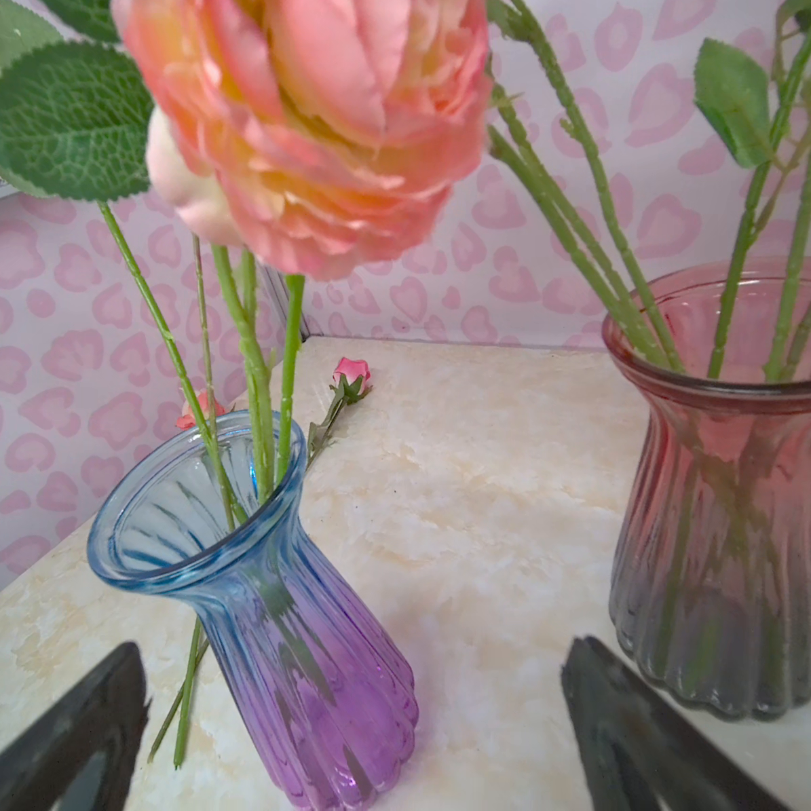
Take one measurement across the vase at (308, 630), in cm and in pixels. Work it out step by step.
True span ≈ 22.5 cm
Endpoints: (155, 450), (411, 752)
Apparent span = √((411 − 155)² + (752 − 450)²) = 396 px
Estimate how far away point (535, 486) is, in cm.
43.0
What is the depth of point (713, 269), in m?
0.213
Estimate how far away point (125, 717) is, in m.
0.086
